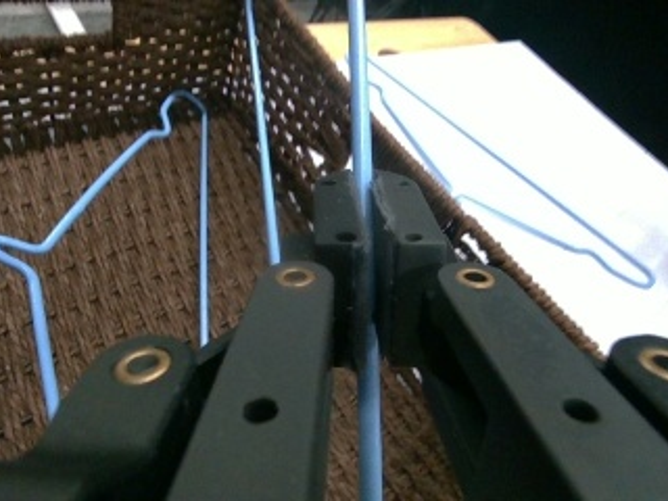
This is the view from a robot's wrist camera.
1. Give an estimate of the distance between pixel (232, 184) and pixel (247, 287). (in inches)
about 3.5 inches
2. Give an estimate of the distance between pixel (545, 218) and pixel (136, 299). (in inches)
about 14.9 inches
3. Give an estimate of the distance between pixel (487, 97) and pixel (587, 161). (in inches)
about 5.7 inches
